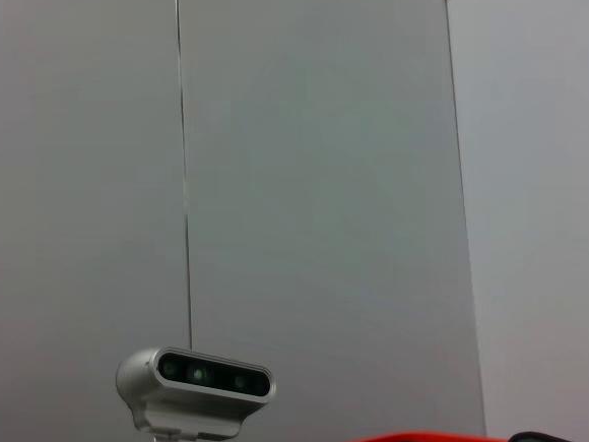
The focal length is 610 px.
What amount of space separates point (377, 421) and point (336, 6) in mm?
567

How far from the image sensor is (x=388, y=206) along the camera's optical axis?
2.754 feet

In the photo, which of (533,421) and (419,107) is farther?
(419,107)

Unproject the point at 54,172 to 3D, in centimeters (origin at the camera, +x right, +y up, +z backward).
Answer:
(-27.6, 5.6, -71.5)

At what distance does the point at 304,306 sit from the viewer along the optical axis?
0.779m

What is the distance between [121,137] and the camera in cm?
74.4

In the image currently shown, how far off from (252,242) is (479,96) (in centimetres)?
38.8

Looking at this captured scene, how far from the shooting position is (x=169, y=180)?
753mm

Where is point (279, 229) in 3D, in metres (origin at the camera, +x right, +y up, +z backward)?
(-0.019, -0.010, -0.785)

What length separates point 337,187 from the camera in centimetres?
82.0

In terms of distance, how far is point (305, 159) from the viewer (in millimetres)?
814

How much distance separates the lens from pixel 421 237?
848 mm

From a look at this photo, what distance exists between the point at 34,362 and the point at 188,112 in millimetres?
340

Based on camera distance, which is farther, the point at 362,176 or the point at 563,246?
the point at 362,176

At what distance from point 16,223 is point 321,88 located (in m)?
0.418

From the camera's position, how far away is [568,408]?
69.5cm

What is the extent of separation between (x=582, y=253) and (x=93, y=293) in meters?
0.550

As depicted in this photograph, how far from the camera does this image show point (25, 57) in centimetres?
72.7

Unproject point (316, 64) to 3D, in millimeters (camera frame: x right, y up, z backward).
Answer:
(30, 215, -846)

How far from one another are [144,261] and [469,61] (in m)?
0.542

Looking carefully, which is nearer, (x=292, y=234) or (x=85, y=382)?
(x=85, y=382)
